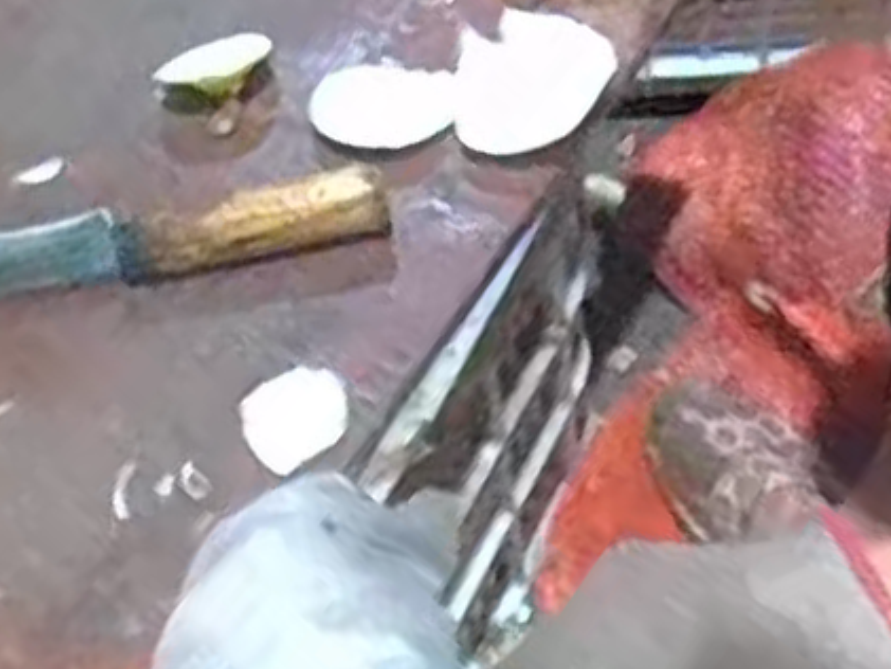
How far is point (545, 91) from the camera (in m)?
0.581
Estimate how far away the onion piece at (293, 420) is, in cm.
50.8
